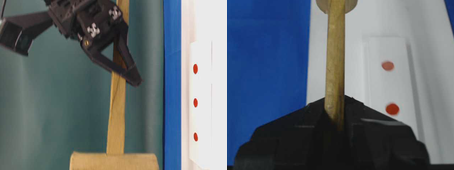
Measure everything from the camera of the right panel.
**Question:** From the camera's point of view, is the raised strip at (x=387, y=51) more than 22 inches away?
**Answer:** no

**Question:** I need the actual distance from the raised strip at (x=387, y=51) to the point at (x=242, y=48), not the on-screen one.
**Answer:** 8.7 inches

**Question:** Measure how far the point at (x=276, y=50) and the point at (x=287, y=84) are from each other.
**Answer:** 2.4 inches

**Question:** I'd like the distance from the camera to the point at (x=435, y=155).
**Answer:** 11.7 inches

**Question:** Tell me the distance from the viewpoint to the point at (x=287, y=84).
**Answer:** 13.5 inches

